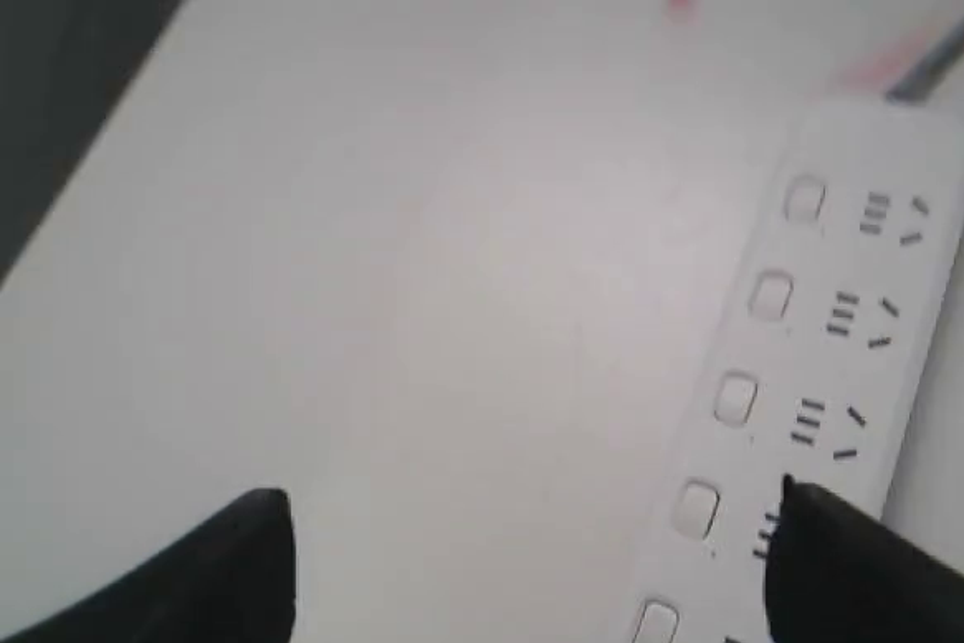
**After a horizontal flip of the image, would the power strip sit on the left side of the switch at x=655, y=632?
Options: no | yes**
yes

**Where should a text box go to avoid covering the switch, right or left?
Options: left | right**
left

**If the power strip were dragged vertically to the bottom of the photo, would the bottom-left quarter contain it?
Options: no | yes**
no

